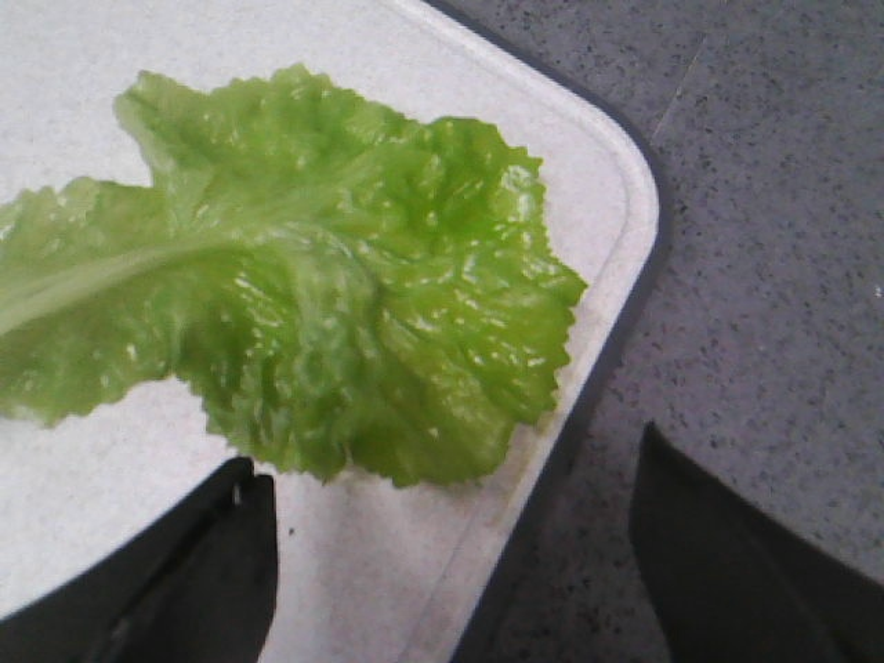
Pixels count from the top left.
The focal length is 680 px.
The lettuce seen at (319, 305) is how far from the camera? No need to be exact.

0.15 m

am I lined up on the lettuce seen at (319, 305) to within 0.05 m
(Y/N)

Y

